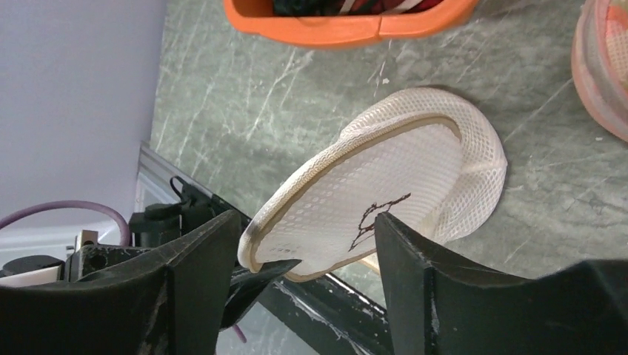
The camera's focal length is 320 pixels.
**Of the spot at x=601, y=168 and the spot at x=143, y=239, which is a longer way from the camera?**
the spot at x=143, y=239

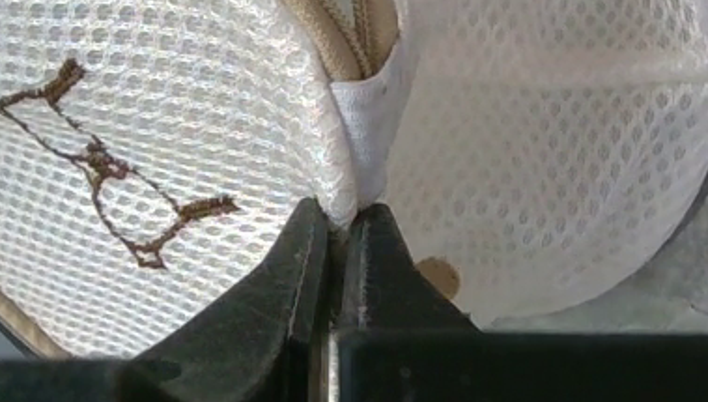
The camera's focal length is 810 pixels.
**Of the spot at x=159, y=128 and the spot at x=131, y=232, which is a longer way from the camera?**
the spot at x=131, y=232

